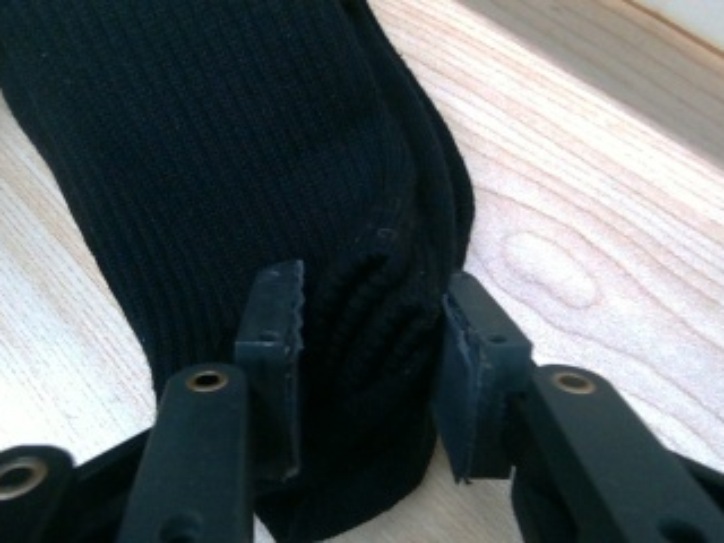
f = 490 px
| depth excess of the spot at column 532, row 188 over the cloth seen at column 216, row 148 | 3.1 cm |
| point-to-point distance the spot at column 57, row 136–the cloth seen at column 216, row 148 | 3.3 cm |
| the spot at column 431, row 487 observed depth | 9.9 cm |
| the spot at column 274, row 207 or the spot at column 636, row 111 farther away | The spot at column 636, row 111 |
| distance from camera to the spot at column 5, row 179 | 13.7 cm |
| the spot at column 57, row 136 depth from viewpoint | 9.3 cm |
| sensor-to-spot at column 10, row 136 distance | 14.1 cm |
